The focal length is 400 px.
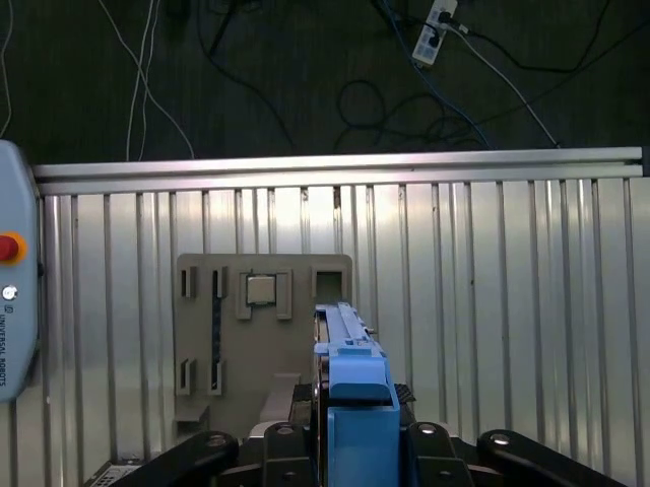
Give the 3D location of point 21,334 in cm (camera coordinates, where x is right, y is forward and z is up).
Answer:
(-33.8, 44.8, -9.7)

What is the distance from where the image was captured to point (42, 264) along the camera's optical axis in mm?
487

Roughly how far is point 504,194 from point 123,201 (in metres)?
0.465

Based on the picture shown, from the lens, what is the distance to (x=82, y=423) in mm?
483

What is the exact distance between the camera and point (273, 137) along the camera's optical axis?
133.5 centimetres

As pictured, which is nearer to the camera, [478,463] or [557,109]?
[478,463]

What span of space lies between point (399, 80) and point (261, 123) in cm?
48.2

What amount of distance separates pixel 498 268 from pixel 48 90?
1517 mm

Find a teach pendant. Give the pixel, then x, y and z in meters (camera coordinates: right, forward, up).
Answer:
(15, 294), at (-0.345, 0.448, -0.053)

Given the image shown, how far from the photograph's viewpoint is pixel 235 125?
1334mm

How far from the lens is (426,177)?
1.613 ft

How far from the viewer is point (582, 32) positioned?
4.472 feet

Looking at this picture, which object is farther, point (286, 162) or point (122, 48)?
point (122, 48)

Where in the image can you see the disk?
[353,375]

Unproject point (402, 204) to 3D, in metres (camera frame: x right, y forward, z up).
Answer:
(0.098, 0.496, 0.054)

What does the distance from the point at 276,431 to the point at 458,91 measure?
1440mm

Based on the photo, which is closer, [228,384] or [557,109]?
[228,384]

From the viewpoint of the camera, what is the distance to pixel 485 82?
1.348 m

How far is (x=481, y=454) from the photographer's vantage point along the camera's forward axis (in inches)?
4.37
